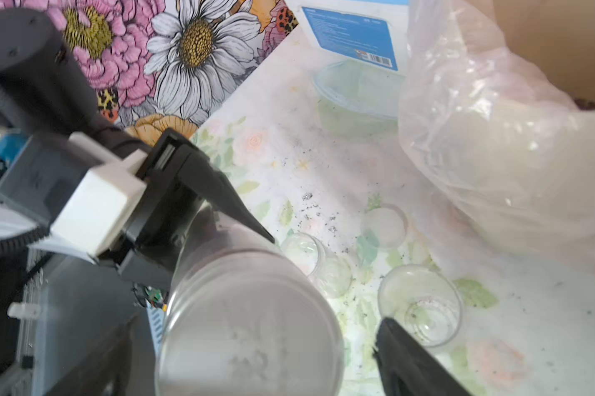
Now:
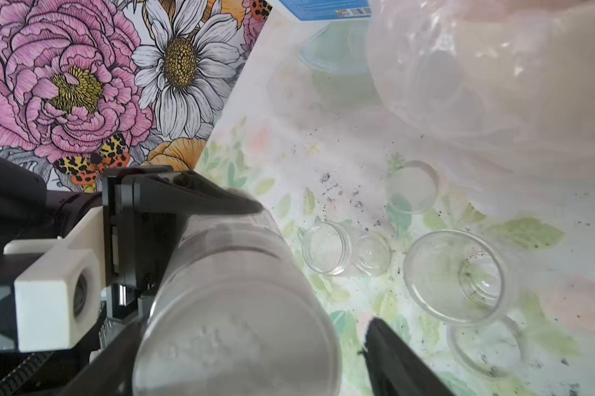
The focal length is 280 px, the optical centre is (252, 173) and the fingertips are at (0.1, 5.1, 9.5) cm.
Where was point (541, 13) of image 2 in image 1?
[562, 109]
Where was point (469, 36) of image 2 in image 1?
[503, 108]
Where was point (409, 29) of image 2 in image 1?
[454, 86]
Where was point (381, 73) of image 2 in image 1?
[410, 115]
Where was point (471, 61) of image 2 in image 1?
[498, 128]
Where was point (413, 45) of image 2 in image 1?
[453, 100]
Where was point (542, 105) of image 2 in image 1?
[540, 180]
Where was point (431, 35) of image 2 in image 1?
[472, 97]
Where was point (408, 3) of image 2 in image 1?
[457, 65]
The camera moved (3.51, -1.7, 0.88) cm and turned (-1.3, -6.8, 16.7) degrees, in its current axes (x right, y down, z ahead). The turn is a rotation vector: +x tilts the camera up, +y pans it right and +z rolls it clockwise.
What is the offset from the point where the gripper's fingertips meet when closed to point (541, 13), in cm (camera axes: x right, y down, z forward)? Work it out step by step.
Same point in image 1: (562, 109)
Lens distortion: small
Corrected for the turn = (562, 109) rotated by (1.3, 6.8, -16.7) degrees = (611, -14)
Parallax in x = 611 - 541 = 70 px
Pixels from centre = 611 - 252 = 359 px
Depth = (focal length × move right - pixels from centre × move ahead) / parallax = (280 × 3.51 - 359 × 0.88) / 70 = (982.8 - 315.92) / 70 = 666.88 / 70 = 9.5 cm
Right of the camera ≈ 9.8 cm
Down from the camera ≈ -5.1 cm
From the fingertips = (right, down, depth) - fingertips = (9.8, -5.1, 9.5) - (0.1, 5.1, 9.5) = (9.7, -10.2, 0.0) cm
Would closing now pinch that exact spot? no
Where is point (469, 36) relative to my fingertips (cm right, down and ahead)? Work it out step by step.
Same point in image 1: (503, 108)
Lens distortion: small
Corrected for the turn = (503, 108) rotated by (1.3, 6.8, -16.7) degrees = (537, 9)
Parallax in x = 537 - 469 = 68 px
Pixels from centre = 537 - 252 = 285 px
Depth = (focal length × move right - pixels from centre × move ahead) / parallax = (280 × 3.51 - 285 × 0.88) / 68 = (982.8 - 250.8) / 68 = 732 / 68 = 10.8 cm
Right of the camera ≈ 8.4 cm
Down from the camera ≈ -4.9 cm
From the fingertips = (right, down, depth) - fingertips = (8.4, -4.9, 10.8) - (0.1, 5.1, 9.5) = (8.3, -10.0, 1.3) cm
Would closing now pinch that exact spot? no
